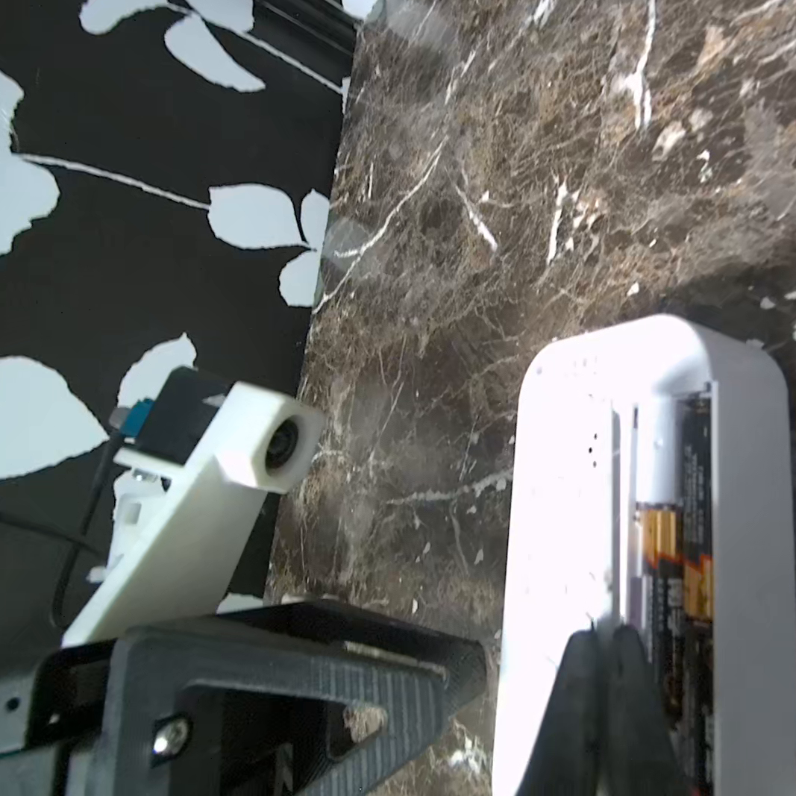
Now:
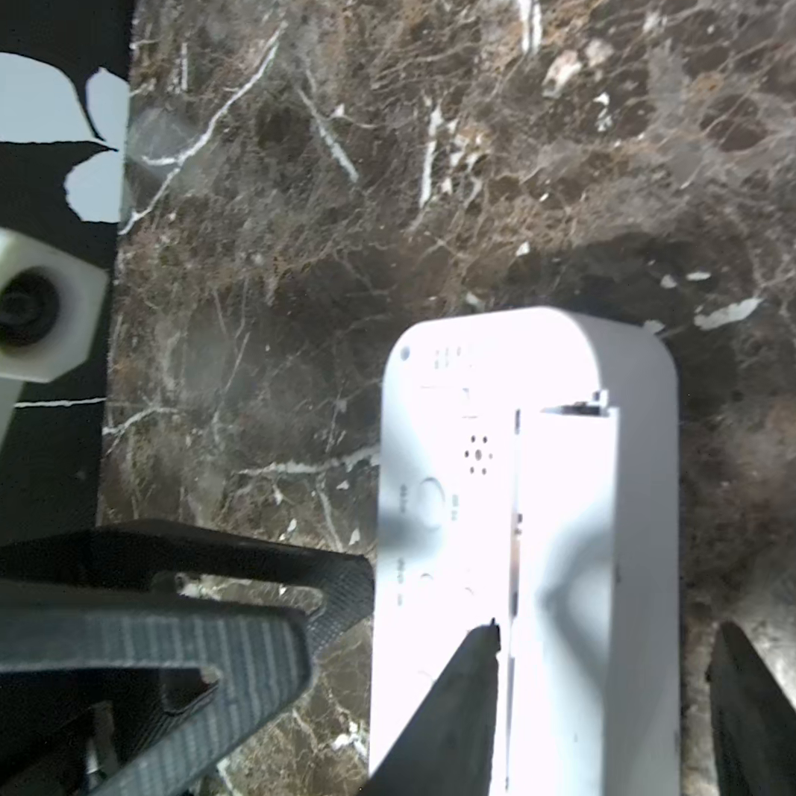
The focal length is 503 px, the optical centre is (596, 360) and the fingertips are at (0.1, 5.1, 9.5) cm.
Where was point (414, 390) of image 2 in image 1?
[544, 401]
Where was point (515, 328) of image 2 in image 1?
[635, 334]
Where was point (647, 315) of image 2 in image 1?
[748, 334]
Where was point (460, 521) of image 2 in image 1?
[576, 515]
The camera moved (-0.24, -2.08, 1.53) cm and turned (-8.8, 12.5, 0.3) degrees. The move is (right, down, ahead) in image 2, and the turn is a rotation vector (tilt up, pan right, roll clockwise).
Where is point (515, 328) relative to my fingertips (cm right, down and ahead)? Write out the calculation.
Same point in image 1: (635, 334)
Lens distortion: small
Corrected for the turn = (635, 334) rotated by (8.8, -12.5, -0.3) degrees = (524, 255)
Shift in y = 255 - 328 = -73 px
Pixels from centre = 255 - 360 = -105 px
Depth = (focal length * move down - pixels from centre * move ahead) / shift = (503 * (-2.08) - (-105) * 1.53) / (-73) = (-1046.24 - (-160.65)) / (-73) = -885.59 / (-73) = 12.1 cm
Right of the camera = (x - centre x) * depth / focal length = (515 - 596) * 12.1 / 503 = -1.9 cm
Down from the camera = (y - centre y) * depth / focal length = (328 - 360) * 12.1 / 503 = -0.8 cm
From the fingertips = (right, down, depth) - fingertips = (-1.9, -0.8, 12.1) - (0.1, 5.1, 9.5) = (-2.0, -5.9, 2.6) cm
Would the fingertips close on that exact spot? no
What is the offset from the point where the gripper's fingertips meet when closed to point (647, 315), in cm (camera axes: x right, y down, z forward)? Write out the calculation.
Same point in image 1: (748, 334)
Lens distortion: small
Corrected for the turn = (748, 334) rotated by (8.8, -12.5, -0.3) degrees = (635, 257)
Shift in y = 257 - 315 = -58 px
Pixels from centre = 257 - 360 = -103 px
Depth = (focal length * move down - pixels from centre * move ahead) / shift = (503 * (-2.08) - (-103) * 1.53) / (-58) = (-1046.24 - (-157.59)) / (-58) = -888.65 / (-58) = 15.3 cm
Right of the camera = (x - centre x) * depth / focal length = (647 - 596) * 15.3 / 503 = 1.6 cm
Down from the camera = (y - centre y) * depth / focal length = (315 - 360) * 15.3 / 503 = -1.4 cm
From the fingertips = (right, down, depth) - fingertips = (1.6, -1.4, 15.3) - (0.1, 5.1, 9.5) = (1.5, -6.5, 5.8) cm
Would the fingertips close on that exact spot? no
